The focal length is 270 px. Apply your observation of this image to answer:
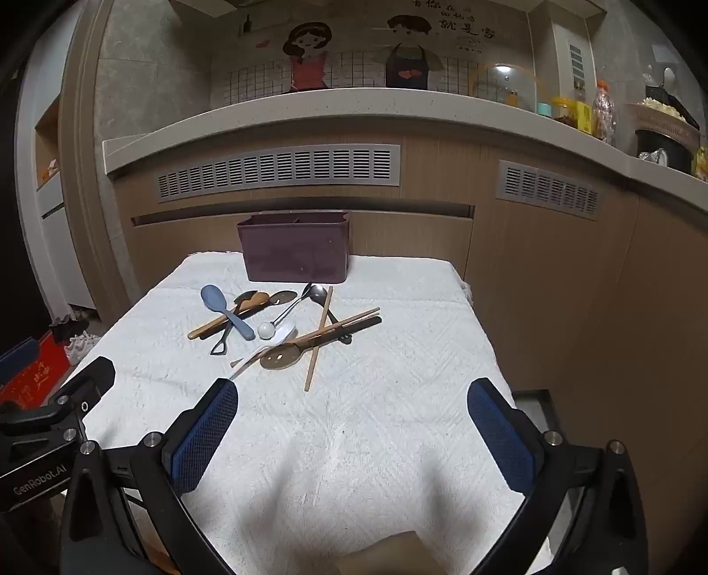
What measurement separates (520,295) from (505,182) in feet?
0.870

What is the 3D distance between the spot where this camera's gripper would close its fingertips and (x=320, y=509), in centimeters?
12.9

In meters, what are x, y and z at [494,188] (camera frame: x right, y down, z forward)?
(0.277, -0.218, 0.447)

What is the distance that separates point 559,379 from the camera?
0.672 meters

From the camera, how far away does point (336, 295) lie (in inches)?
16.86

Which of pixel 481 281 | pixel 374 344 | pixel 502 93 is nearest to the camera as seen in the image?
pixel 374 344

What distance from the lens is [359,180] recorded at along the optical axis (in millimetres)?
481

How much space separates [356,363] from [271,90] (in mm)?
1120

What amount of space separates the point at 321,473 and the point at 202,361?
0.671ft

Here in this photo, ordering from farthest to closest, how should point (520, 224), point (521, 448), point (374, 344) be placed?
1. point (520, 224)
2. point (374, 344)
3. point (521, 448)

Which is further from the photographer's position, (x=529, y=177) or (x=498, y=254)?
(x=498, y=254)

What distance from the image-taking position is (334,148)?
17.88 inches

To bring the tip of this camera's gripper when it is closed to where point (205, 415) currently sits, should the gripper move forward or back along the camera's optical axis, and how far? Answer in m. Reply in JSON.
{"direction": "back", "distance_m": 0.051}

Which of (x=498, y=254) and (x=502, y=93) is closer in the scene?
(x=498, y=254)

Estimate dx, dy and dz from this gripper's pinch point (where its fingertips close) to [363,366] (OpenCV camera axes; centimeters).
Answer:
(1.1, 3.7, 16.8)

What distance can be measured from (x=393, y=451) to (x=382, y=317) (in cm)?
20.0

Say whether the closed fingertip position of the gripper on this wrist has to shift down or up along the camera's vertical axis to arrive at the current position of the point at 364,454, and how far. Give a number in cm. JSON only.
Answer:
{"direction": "down", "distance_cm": 9.4}

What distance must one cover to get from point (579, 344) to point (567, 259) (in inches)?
11.58

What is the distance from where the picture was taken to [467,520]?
14.3 cm

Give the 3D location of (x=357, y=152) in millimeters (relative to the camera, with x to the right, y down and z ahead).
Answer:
(9, -274, 454)

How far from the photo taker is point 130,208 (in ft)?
1.828

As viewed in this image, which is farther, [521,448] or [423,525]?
[423,525]

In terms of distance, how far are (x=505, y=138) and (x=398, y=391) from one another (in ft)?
1.600

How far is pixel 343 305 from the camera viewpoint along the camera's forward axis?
403 mm

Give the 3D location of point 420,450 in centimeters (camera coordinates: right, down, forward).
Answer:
(5.9, 13.0, 20.5)

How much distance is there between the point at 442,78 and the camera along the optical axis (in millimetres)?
738

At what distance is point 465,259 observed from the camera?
0.533 m
